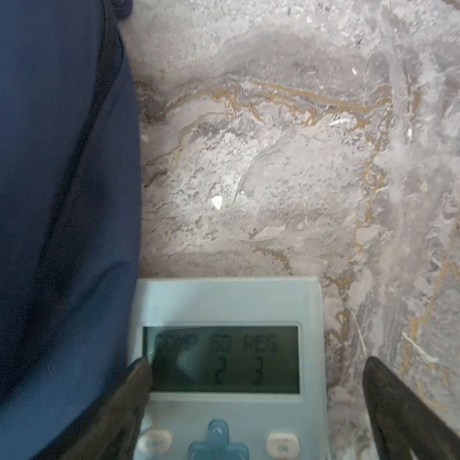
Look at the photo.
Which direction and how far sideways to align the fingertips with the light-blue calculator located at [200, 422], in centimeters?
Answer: 1.8 centimeters left
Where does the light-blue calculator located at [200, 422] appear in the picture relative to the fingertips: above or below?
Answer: below
